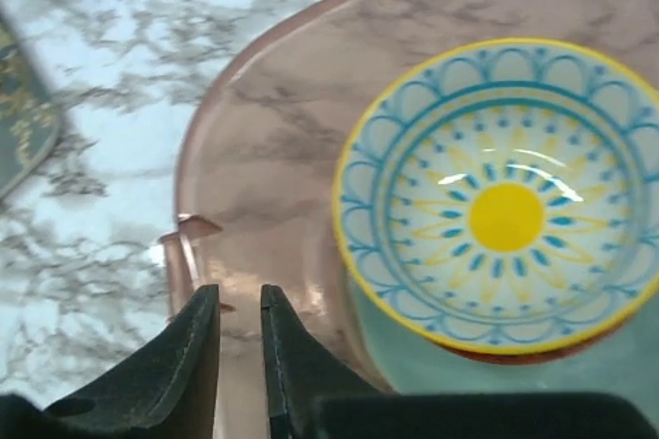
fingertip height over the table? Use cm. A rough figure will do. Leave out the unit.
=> 26
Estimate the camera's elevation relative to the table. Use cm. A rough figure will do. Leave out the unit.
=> 39
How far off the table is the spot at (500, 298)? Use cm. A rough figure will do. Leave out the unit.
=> 15
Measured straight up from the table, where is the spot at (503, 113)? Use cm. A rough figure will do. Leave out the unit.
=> 16
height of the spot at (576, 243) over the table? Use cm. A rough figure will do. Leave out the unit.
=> 15
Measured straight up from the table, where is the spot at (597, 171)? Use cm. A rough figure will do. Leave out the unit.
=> 16
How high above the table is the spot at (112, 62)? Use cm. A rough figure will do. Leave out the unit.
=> 0
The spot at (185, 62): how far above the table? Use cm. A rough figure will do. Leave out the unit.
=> 0
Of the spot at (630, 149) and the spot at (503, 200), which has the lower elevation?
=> spot at (503, 200)
